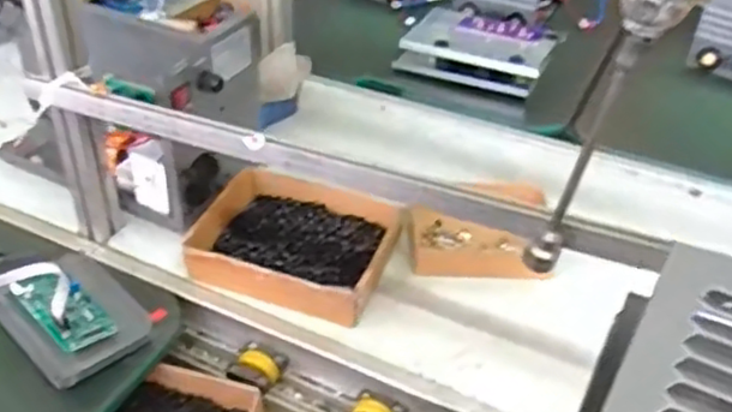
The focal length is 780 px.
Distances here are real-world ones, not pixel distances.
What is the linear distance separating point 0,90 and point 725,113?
48.14 inches

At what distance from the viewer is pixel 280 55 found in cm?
118.5

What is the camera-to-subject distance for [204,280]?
90.8 centimetres

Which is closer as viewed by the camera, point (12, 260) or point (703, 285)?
point (703, 285)

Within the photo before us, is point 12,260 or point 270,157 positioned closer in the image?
point 270,157

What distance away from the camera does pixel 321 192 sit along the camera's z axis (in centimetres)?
102.8

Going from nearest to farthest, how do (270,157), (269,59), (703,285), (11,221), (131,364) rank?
(703,285) → (270,157) → (131,364) → (11,221) → (269,59)

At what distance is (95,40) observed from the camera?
3.191ft

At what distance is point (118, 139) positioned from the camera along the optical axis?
0.98 metres

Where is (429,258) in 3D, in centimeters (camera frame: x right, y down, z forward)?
(7.8, 6.7, 98.8)

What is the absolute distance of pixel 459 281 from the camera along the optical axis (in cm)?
98.4

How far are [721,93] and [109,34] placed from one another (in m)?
1.00

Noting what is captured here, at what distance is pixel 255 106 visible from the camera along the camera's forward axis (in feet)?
3.63

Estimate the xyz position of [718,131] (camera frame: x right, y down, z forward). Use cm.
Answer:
(59.6, -12.5, 139.0)

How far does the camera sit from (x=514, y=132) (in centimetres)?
128.8

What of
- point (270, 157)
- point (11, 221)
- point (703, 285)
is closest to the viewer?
point (703, 285)

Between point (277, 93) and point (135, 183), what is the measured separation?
279 millimetres

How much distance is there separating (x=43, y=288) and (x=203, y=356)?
0.664 feet

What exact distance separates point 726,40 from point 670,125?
0.16 metres

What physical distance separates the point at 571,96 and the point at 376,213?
61.1 centimetres

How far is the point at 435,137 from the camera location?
1.30 meters

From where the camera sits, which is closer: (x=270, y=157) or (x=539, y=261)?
(x=539, y=261)

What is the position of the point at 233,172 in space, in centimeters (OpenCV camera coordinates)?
(-17.7, -4.4, 102.5)
